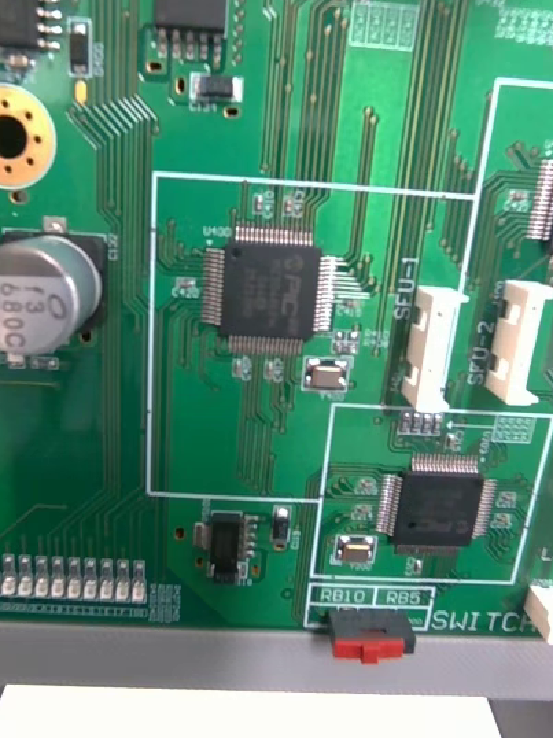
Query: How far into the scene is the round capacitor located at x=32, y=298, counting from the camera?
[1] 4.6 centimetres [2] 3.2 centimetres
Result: 1
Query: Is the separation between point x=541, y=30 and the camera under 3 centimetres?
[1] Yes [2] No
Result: 2
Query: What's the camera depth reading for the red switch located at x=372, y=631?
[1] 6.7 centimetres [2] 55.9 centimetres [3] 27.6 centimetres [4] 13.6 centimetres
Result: 1
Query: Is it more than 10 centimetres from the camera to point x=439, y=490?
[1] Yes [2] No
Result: 2
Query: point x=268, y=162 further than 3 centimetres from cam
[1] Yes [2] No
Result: 1
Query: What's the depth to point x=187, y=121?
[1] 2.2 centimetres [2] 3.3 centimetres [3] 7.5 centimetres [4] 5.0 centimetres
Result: 4
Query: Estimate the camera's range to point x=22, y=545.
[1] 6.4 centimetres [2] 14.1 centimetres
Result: 1
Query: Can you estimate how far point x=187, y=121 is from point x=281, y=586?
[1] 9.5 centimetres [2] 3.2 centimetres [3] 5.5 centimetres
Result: 3
